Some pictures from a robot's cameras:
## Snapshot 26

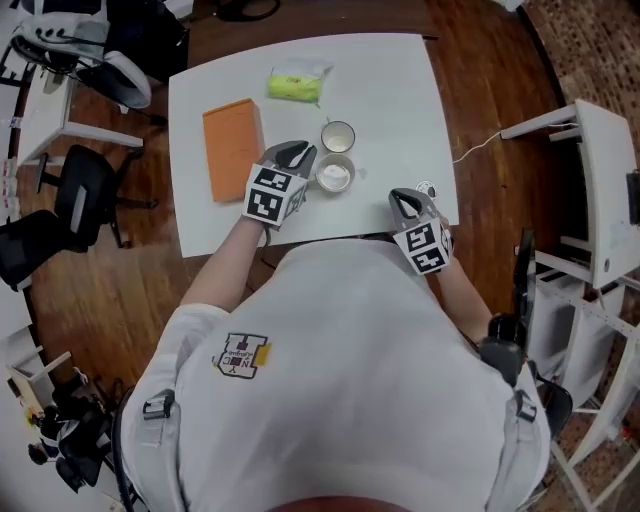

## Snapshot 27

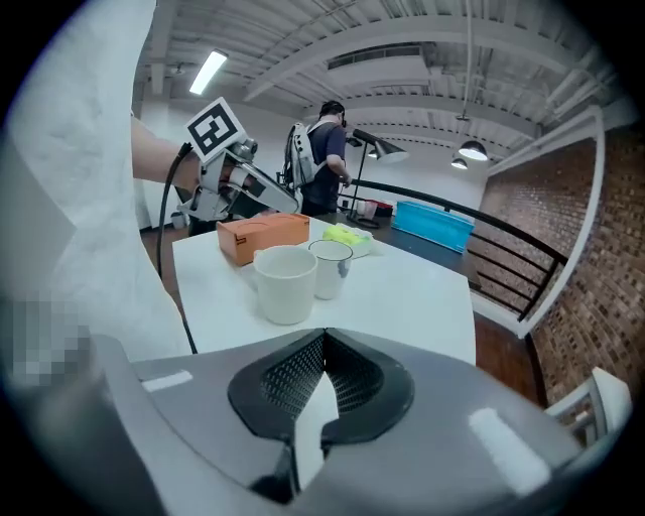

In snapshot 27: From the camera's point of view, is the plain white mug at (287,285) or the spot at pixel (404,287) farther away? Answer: spot at pixel (404,287)
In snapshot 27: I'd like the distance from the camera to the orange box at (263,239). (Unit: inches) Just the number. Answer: 14.5
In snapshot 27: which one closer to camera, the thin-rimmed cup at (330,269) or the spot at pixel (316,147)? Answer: thin-rimmed cup at (330,269)
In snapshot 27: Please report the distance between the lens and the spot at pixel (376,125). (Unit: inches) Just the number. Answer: 157.8
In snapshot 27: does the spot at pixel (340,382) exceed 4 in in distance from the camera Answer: No.
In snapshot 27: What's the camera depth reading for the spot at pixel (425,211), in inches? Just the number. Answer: 26.2
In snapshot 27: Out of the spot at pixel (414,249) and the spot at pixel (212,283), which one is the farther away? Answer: spot at pixel (414,249)
